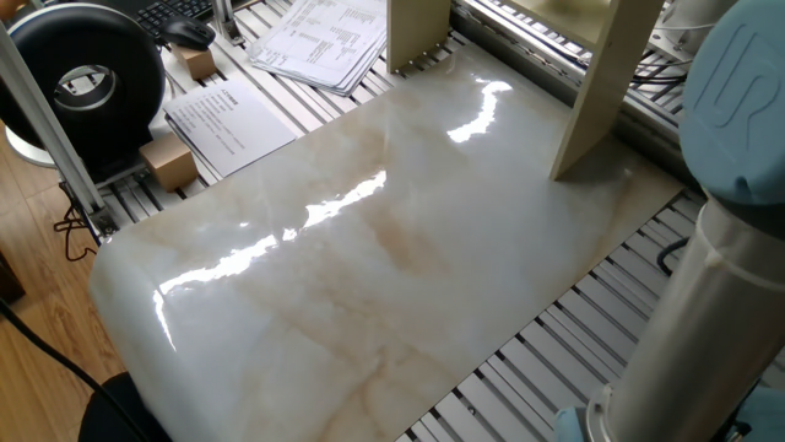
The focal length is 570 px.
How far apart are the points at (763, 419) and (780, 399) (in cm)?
3.5
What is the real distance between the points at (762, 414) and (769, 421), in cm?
0.8
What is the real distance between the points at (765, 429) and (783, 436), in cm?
1.6
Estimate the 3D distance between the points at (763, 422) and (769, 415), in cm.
1.3
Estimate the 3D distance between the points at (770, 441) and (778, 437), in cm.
1.0
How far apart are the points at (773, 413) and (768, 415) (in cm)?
0.7
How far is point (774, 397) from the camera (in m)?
0.558
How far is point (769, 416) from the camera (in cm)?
54.4
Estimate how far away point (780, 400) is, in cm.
55.6
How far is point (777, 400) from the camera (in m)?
0.556
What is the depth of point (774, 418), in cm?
54.3
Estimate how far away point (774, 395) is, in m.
0.559
